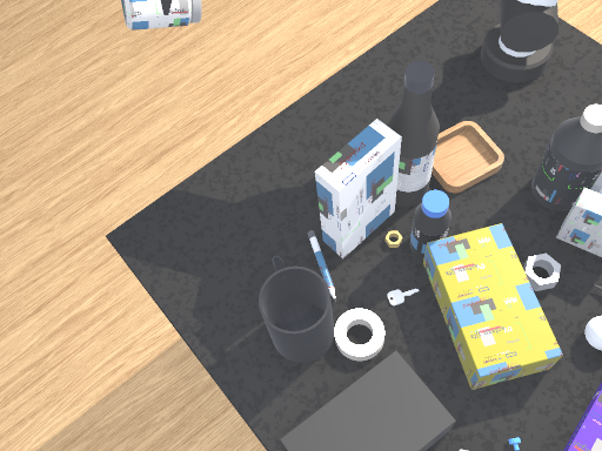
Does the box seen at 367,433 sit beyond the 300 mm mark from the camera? yes
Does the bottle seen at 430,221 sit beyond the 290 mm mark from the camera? yes
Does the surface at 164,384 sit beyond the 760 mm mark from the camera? yes
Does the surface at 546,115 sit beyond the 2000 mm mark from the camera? no
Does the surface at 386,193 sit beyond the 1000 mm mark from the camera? no
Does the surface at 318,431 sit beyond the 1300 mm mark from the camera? no
